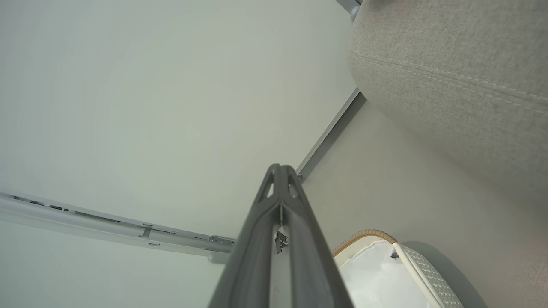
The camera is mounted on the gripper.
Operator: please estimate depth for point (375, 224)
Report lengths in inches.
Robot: 21.2 in.
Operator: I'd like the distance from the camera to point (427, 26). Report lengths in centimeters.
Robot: 19.8 cm.
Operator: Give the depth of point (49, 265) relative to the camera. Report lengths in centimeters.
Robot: 53.8 cm.
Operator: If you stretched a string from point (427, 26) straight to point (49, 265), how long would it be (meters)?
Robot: 0.945 m.
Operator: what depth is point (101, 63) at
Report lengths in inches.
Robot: 20.2 in.
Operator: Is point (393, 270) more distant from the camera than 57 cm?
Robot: No.
